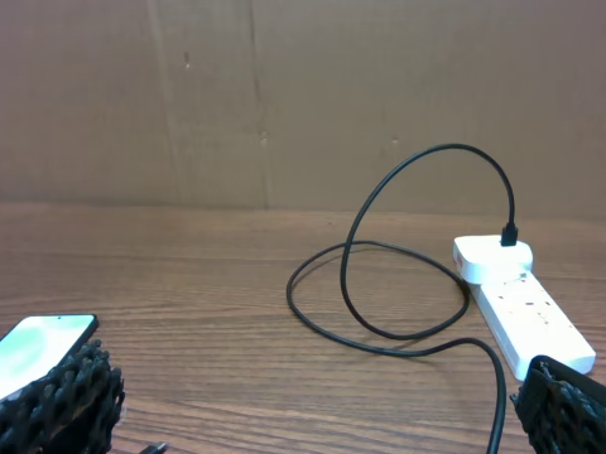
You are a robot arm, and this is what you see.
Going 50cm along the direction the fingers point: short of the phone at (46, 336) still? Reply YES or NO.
NO
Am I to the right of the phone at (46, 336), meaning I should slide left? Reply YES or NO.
YES
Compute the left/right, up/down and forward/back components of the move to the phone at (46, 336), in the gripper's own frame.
left: 25.8cm, then down: 17.5cm, then forward: 22.2cm
